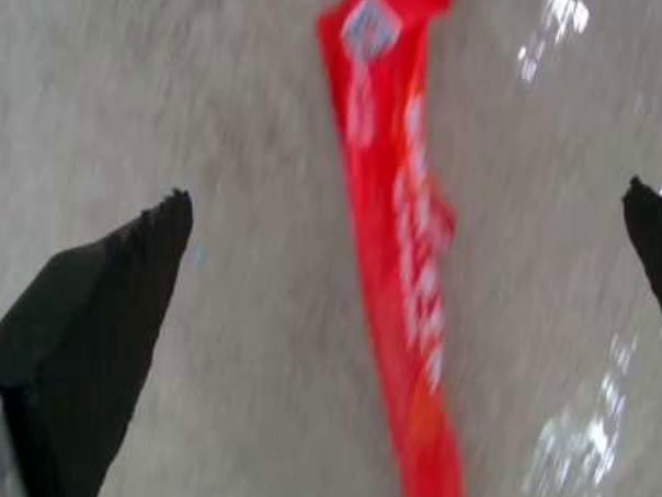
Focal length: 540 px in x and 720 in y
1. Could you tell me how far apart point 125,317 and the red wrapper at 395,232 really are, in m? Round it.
I'd say 0.15 m.
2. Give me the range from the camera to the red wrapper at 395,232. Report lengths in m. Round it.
The red wrapper at 395,232 sits about 0.23 m away.
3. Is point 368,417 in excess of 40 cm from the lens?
No.
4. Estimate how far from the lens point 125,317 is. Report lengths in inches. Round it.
Depth: 4 in.
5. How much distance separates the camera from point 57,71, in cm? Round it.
It's roughly 26 cm from the lens.
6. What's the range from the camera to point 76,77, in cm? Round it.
Around 26 cm.
